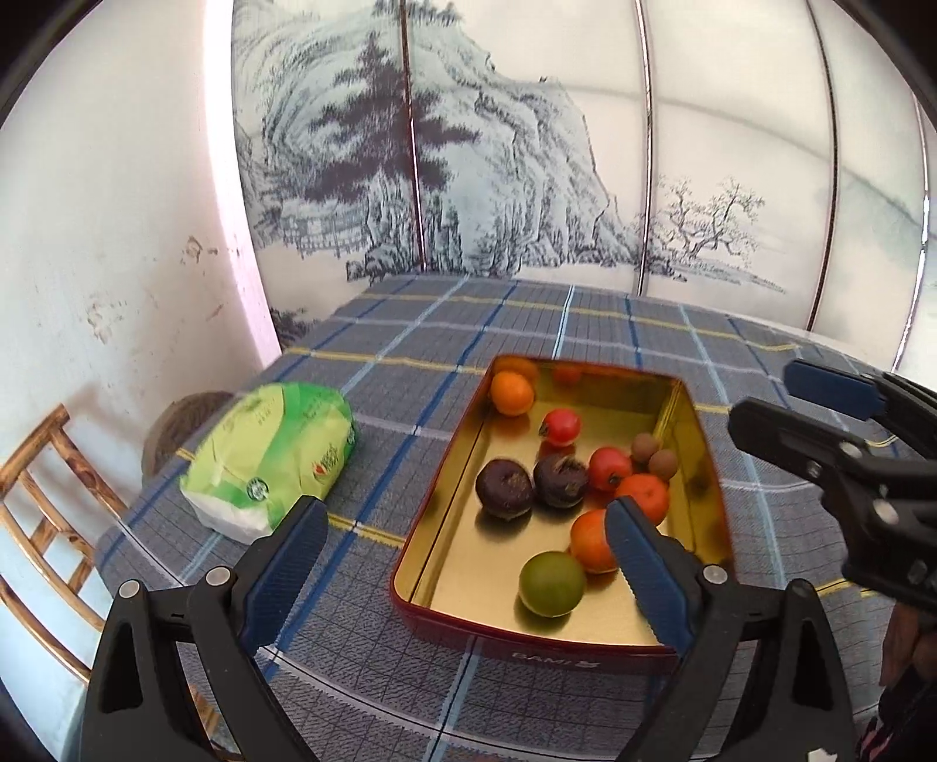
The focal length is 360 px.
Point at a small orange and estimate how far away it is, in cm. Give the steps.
Position in the image: (512, 393)
Opposite edges: (507, 415), (517, 372)
Size in the image = √((517 - 507)² + (415 - 372)²) = 44 px
Actual size ≈ 3.8 cm
Depth = focal length · actual size / size in the image = 360 · 3.8 / 44 = 31.1 cm
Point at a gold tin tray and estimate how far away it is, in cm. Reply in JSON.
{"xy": [454, 583], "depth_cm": 19.6}
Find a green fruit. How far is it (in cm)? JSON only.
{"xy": [551, 578], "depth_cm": 16.3}
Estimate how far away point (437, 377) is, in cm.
38.9
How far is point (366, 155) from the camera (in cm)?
63.6
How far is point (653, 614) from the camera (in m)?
0.069
